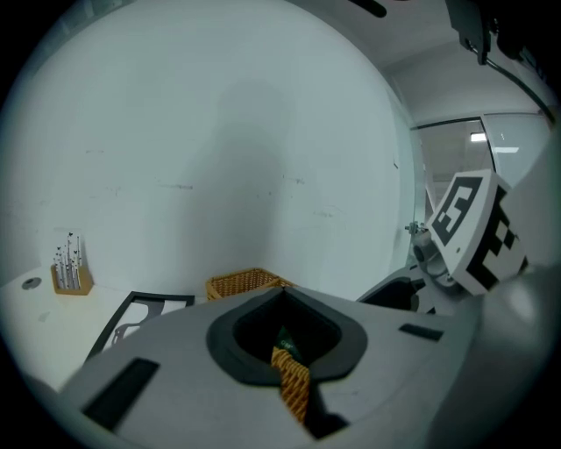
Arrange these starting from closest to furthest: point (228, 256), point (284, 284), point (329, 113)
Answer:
point (284, 284)
point (228, 256)
point (329, 113)

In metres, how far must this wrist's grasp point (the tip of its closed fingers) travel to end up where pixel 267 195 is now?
0.235

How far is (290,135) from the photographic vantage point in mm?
319

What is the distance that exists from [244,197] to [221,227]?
83 millimetres

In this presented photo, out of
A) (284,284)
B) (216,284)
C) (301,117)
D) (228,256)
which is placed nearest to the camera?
(216,284)

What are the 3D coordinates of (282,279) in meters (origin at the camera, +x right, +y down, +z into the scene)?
(0.004, 0.108, 0.245)

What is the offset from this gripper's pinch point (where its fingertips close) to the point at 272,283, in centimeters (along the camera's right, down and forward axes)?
(-2.4, 5.7, 11.9)

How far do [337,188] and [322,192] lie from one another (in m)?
0.073

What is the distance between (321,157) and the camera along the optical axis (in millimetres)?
372

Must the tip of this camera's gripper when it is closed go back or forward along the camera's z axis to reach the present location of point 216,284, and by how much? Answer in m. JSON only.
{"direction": "forward", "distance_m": 0.099}

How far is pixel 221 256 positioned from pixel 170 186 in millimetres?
181

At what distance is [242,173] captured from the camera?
27.6 centimetres

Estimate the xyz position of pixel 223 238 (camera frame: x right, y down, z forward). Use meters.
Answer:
(-0.124, 0.033, 0.270)

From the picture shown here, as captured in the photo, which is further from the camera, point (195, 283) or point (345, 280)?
point (345, 280)

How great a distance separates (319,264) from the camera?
0.408 metres

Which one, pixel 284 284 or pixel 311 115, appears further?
pixel 311 115

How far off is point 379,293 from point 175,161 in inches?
15.94

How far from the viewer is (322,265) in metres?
0.414

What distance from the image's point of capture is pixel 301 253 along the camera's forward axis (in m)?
0.368

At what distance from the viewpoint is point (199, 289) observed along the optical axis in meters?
0.251

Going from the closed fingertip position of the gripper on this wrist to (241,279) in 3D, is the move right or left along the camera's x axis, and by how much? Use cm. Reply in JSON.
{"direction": "left", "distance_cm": 8.8}

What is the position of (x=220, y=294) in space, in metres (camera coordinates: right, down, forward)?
(-0.111, 0.130, 0.215)

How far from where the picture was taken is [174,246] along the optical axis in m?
0.226

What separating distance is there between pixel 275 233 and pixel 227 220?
0.393 feet

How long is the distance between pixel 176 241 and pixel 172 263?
0.049 m

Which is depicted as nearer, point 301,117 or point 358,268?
point 301,117

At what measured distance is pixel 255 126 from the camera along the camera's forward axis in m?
0.275
